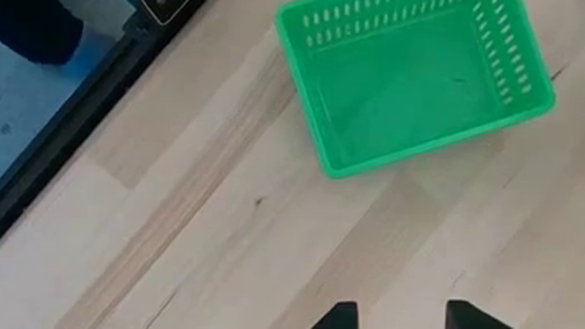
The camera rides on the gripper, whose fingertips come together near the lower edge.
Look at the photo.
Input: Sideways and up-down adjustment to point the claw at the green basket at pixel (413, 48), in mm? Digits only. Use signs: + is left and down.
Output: [-32, -47]
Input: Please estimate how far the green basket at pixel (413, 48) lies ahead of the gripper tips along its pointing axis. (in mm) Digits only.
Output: 321
